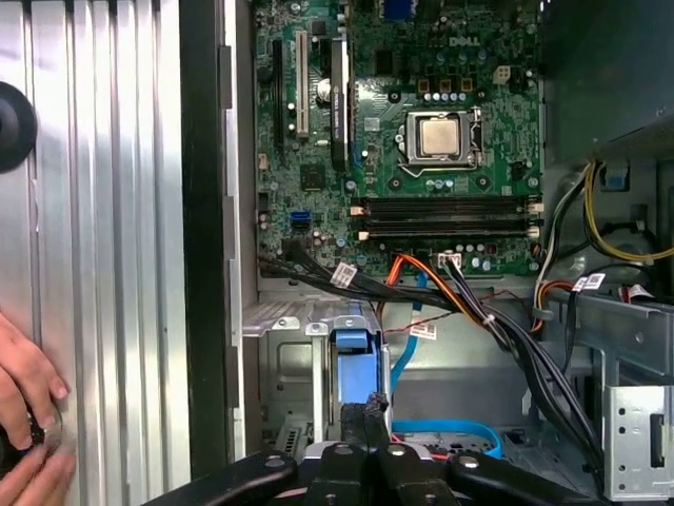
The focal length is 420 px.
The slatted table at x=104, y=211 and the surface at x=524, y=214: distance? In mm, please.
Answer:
376 mm.
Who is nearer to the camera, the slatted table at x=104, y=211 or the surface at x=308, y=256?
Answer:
The surface at x=308, y=256.
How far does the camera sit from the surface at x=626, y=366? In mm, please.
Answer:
251 mm.
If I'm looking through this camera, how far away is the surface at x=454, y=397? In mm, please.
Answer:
379 mm.
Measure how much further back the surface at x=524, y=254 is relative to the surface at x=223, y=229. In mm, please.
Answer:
149 mm.
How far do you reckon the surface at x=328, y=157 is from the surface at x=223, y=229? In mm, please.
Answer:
173 mm.
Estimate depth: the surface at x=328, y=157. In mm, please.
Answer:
359 mm.
